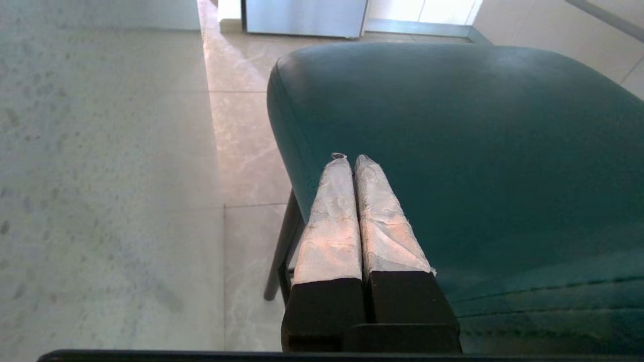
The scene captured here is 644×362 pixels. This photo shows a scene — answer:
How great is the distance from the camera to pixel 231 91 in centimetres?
140.5

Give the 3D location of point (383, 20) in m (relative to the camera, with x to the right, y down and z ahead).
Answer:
(0.342, -0.965, 1.885)

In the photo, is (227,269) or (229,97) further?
(229,97)

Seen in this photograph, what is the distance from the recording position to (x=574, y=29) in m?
1.40

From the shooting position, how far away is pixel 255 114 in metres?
1.32

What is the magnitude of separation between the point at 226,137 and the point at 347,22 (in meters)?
1.03

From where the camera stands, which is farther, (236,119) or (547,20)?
(547,20)

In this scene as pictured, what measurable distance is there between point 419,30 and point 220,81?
49.91 inches

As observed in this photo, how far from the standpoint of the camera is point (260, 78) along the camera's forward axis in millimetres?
1515

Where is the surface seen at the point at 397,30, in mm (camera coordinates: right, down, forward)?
(434, -936, 1947)

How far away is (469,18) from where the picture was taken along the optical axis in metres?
1.98

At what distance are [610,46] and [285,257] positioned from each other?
1532 millimetres

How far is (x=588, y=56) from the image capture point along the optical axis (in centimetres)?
135.2

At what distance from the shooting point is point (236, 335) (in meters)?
0.73

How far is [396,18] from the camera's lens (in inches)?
74.65

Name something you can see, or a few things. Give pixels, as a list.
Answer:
- teal stool [453,150]

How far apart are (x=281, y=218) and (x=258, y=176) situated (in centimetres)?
19.2
